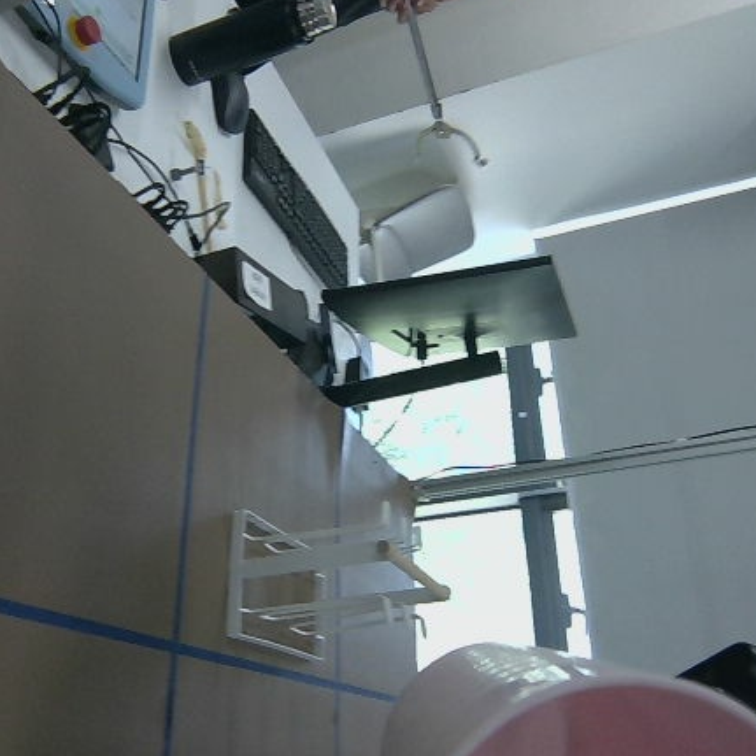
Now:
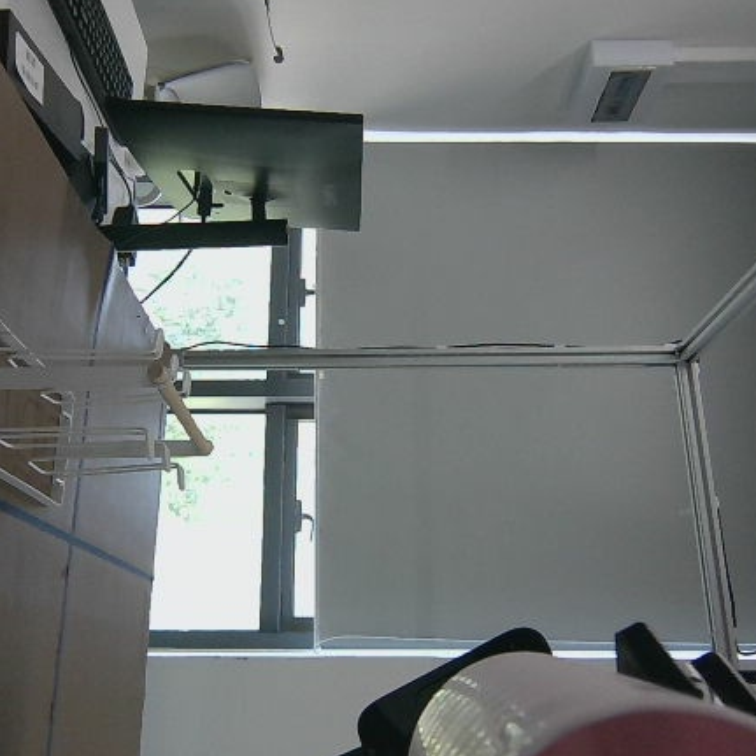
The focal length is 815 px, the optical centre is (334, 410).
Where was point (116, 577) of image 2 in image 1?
[380, 712]
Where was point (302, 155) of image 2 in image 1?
[500, 299]
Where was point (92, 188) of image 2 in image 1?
[321, 356]
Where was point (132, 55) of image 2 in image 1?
[344, 223]
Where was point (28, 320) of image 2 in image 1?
[277, 501]
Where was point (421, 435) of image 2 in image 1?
[691, 516]
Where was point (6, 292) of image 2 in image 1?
[256, 485]
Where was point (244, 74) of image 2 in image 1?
[452, 197]
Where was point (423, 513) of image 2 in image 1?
[706, 599]
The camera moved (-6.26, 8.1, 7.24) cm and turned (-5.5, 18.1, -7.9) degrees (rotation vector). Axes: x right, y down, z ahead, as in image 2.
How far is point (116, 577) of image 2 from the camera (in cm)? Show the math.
Same point in image 1: (380, 712)
Lens distortion: small
Corrected for the turn = (380, 712) rotated by (5.5, -18.1, 7.9) degrees = (83, 621)
Disparity in y = 621 - 577 = 44 px
Pixels from centre = 621 - 410 = 211 px
Depth = (focal length * move down - pixels from centre * move ahead) / disparity = (815 * 8.1 - 211 * 7.24) / 44 = (6601.5 - 1527.64) / 44 = 5073.86 / 44 = 115.3 cm
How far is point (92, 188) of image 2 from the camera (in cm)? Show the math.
Same point in image 1: (321, 356)
Lens distortion: small
Corrected for the turn = (321, 356) rotated by (5.5, -18.1, 7.9) degrees = (66, 251)
Disparity in y = 251 - 188 = 63 px
Pixels from centre = 251 - 410 = -159 px
Depth = (focal length * move down - pixels from centre * move ahead) / disparity = (815 * 8.1 - (-159) * 7.24) / 63 = (6601.5 - (-1151.16)) / 63 = 7752.66 / 63 = 123.1 cm
